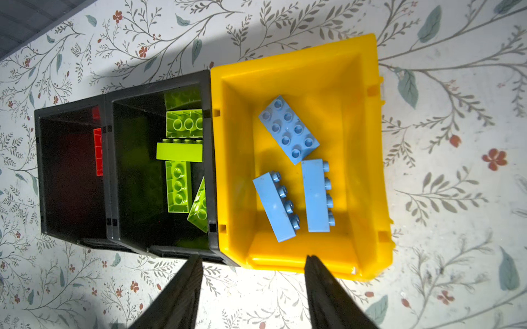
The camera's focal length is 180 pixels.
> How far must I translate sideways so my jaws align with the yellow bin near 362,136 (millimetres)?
right: 74
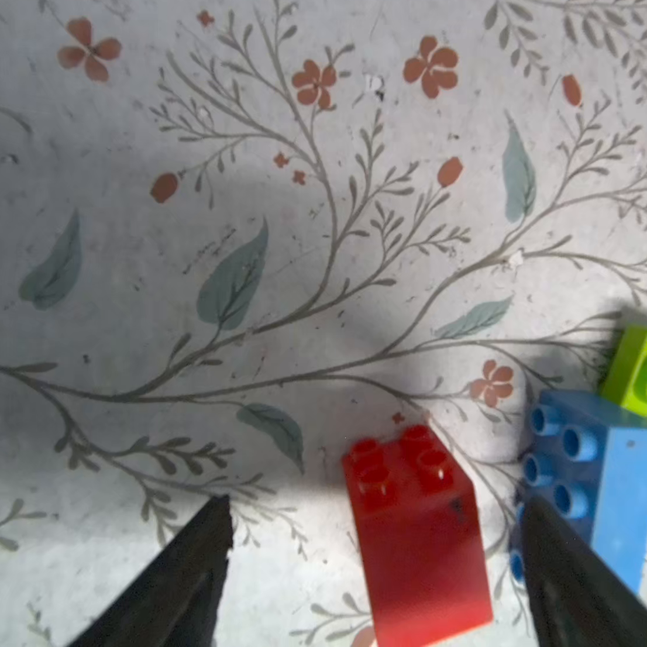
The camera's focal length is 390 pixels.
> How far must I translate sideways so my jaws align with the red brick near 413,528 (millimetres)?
right: 10
